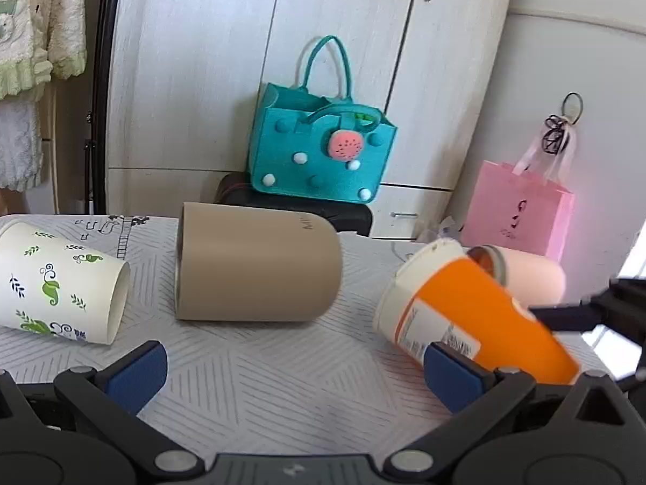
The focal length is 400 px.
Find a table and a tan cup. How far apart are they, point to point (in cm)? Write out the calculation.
Table: pixel (265, 382), depth ~ 22.7 cm
Tan cup: pixel (257, 272), depth ~ 23.1 cm
Gap in the image plane ~ 6.5 cm
Depth gap = 23.1 - 22.7 = 0.4 cm
Total distance = sqrt(gap in the image plane**2 + depth gap**2) = sqrt(6.5**2 + 0.4**2) = 6.5 cm
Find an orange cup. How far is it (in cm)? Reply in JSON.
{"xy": [464, 317], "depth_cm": 20.6}
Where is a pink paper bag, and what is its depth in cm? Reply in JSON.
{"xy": [520, 212], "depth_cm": 87.8}
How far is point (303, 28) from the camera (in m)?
0.826
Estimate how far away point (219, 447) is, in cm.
18.3
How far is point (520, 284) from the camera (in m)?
0.315
